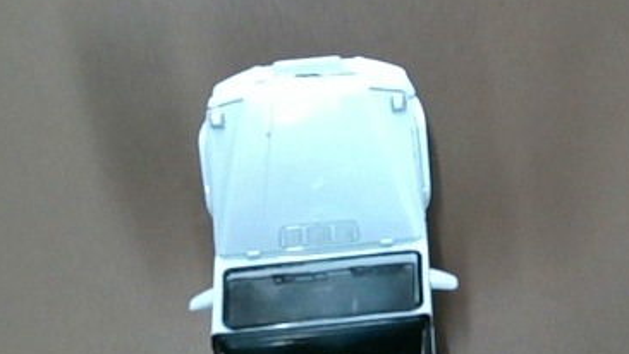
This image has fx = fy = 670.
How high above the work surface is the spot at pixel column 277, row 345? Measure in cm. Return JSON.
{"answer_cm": 3.9}
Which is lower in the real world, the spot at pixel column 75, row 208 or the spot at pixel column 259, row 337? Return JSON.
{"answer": "spot at pixel column 75, row 208"}
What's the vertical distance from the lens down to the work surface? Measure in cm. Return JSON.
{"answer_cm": 17.1}
